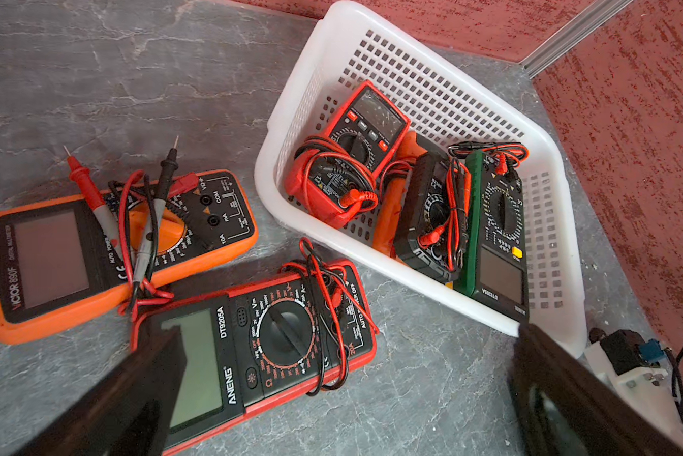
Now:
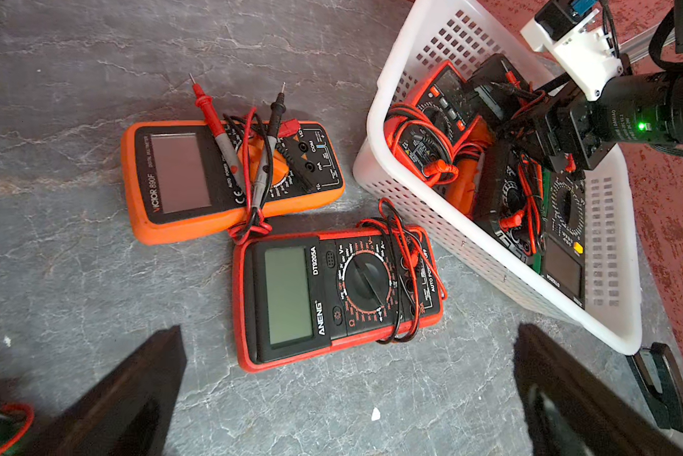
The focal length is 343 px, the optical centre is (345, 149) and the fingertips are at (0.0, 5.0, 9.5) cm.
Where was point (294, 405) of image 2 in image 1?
out of view
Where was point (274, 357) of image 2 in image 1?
[178, 440]
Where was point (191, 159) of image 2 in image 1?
[67, 239]
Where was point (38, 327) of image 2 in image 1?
out of view
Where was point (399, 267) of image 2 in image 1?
[322, 309]
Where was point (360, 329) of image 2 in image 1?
[279, 387]
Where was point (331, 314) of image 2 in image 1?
[244, 378]
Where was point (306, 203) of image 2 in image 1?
[213, 259]
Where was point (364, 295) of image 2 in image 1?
[282, 349]
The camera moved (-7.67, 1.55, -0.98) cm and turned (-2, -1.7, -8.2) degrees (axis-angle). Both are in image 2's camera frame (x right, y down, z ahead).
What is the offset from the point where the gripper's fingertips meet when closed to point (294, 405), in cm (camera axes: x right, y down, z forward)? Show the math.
In image 1: out of view, so can't triangulate
Estimated depth ≈ 26.5 cm
Right of the camera ≈ -4.0 cm
Down from the camera ≈ 18.5 cm
From the fingertips = (right, down, depth) − fingertips = (-4.0, 18.5, 26.5) − (0.0, 5.0, 9.5) = (-4.0, 13.5, 17.0) cm
Is that point where the fingertips would close? no
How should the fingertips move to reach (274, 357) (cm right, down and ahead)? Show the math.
In image 1: (178, 440)
Lens distortion: small
Corrected for the turn = (178, 440) rotated by (2, 1.7, 8.2) degrees = (158, 391)
Parallax in x = 158 − 274 = -116 px
Pixels from centre = 158 − 345 = -187 px
Depth = (focal length × move right − pixels from centre × move ahead) ÷ parallax = (343 × (-7.67) − (-187) × (-0.98)) ÷ (-116) = (-2630.81 − 183.26) ÷ (-116) = -2814.07 ÷ (-116) = 24.3 cm
Right of the camera ≈ -5.0 cm
Down from the camera ≈ 13.8 cm
From the fingertips = (right, down, depth) − fingertips = (-5.0, 13.8, 24.3) − (0.0, 5.0, 9.5) = (-5.0, 8.8, 14.8) cm
Is that point where the fingertips would close? no
